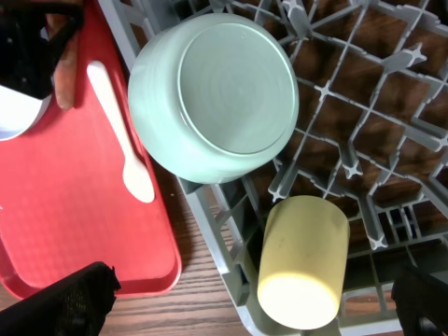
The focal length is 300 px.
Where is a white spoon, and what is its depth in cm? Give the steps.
Location: (135, 174)
Endpoints: (96, 61), (144, 202)
Size in pixels = sqrt((144 - 96)^2 + (202 - 61)^2) = 149 px
Real size: about 15.6 cm
Depth = focal length * real size / size in pixels = 300 * 15.6 / 149 = 31.4 cm
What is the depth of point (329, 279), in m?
0.20
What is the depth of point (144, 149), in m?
0.32
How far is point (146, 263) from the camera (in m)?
0.36
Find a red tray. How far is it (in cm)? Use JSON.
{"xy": [59, 216], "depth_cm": 38.4}
